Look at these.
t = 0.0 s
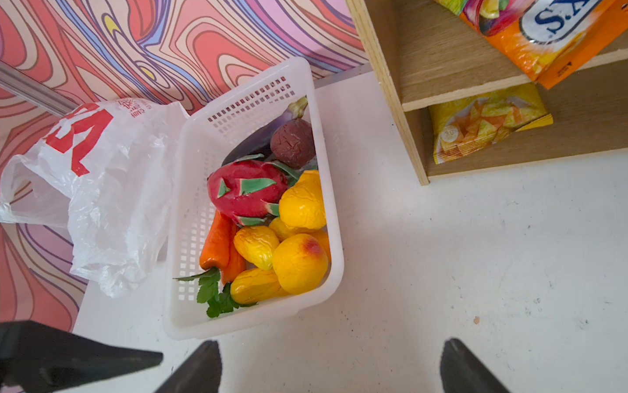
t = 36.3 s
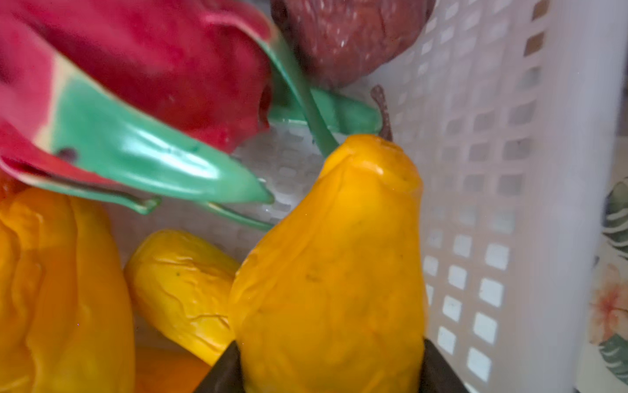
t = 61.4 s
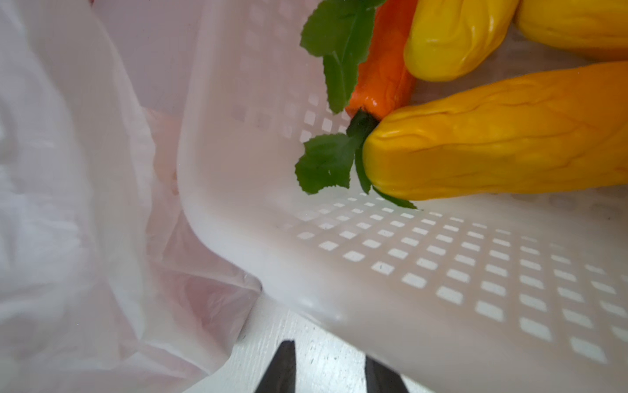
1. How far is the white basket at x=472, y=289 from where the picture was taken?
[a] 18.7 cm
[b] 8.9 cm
b
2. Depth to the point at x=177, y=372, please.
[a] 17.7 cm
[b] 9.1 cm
a
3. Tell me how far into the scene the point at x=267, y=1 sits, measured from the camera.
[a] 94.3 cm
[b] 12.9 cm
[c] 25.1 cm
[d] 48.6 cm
b
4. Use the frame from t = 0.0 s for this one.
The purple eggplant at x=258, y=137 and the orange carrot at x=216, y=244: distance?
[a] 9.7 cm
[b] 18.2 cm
b
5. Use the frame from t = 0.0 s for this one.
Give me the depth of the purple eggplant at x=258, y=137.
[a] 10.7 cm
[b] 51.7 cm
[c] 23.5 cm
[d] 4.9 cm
b
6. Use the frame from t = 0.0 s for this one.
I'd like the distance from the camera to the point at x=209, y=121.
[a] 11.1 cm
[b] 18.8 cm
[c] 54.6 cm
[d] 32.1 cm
c
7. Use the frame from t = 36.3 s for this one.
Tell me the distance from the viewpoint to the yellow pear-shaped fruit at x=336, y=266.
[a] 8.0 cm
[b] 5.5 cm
a
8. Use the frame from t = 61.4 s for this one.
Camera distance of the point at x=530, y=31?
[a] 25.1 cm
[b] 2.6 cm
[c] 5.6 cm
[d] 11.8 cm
d
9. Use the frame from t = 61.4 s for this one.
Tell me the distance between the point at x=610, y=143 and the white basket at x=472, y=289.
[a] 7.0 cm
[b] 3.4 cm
a
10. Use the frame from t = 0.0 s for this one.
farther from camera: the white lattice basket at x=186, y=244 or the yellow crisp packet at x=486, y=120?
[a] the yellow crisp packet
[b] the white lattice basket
b
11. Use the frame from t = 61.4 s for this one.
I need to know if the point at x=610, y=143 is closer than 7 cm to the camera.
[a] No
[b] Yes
a
